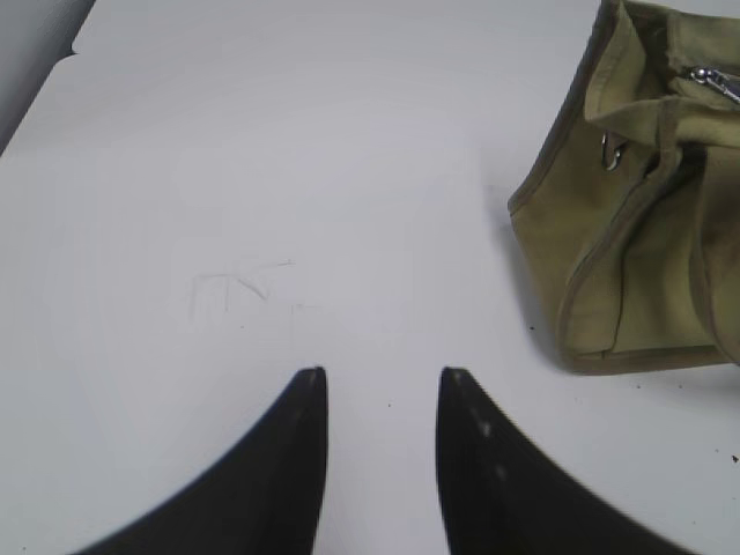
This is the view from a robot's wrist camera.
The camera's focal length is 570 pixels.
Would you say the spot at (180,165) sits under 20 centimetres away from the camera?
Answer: No.
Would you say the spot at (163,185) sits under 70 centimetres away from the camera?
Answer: Yes.
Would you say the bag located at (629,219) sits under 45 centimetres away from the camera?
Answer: Yes.
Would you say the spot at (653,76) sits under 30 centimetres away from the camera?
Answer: Yes.
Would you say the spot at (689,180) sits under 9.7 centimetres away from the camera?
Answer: No.
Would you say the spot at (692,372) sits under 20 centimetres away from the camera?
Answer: No.
